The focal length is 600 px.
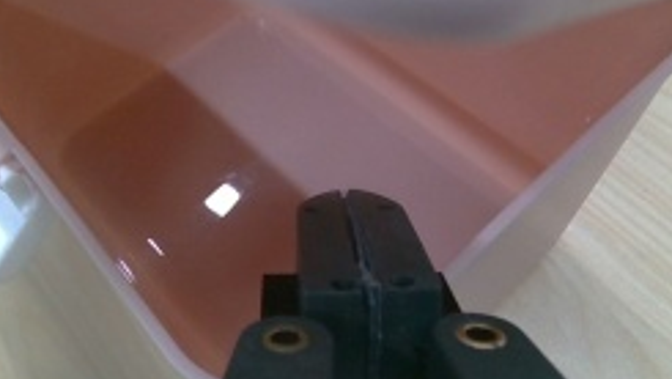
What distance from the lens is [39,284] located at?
256mm

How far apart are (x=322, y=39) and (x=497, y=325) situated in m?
0.26

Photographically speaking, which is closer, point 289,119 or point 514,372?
point 514,372

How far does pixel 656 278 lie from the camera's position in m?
0.25

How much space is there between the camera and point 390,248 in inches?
3.58

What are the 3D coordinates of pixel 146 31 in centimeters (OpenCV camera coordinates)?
(-9.6, -8.0, 29.7)

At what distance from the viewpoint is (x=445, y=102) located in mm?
286

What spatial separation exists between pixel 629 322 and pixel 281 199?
0.15 m

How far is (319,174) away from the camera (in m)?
0.28

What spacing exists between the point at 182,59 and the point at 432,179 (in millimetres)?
148

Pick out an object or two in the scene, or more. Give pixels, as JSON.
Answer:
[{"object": "empty box", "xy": [593, 168]}]

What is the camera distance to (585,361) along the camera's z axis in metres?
0.23

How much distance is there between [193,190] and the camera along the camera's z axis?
0.899 feet

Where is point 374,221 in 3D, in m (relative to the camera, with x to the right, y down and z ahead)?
(0.006, 0.005, 0.102)

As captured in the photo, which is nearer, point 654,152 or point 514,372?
point 514,372

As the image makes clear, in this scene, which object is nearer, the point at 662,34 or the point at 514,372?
the point at 514,372

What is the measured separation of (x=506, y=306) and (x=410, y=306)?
0.578ft

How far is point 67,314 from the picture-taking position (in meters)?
0.25
